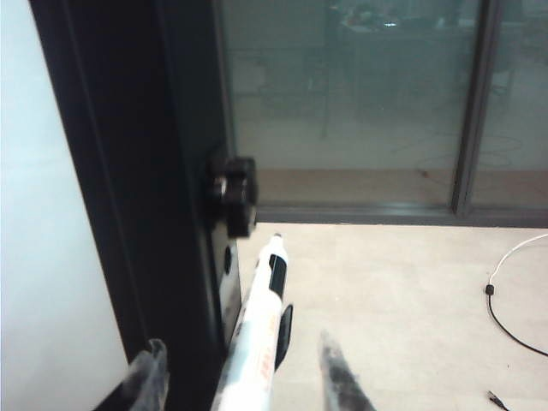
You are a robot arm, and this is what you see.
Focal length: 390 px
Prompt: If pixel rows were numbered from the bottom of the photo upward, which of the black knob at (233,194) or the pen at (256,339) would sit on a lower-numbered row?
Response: the pen

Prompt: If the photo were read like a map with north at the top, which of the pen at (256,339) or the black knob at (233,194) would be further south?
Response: the pen

